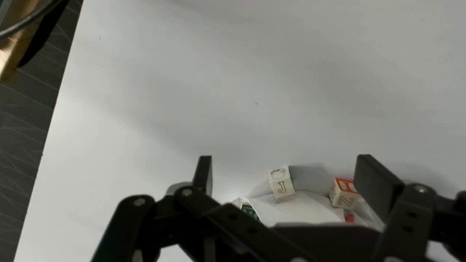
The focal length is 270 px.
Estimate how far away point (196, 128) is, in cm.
38.1
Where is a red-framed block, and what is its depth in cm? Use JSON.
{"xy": [343, 194], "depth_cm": 37.1}
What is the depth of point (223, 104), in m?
0.36
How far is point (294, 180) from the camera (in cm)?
40.5
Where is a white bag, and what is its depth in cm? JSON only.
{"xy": [296, 207], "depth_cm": 37.6}
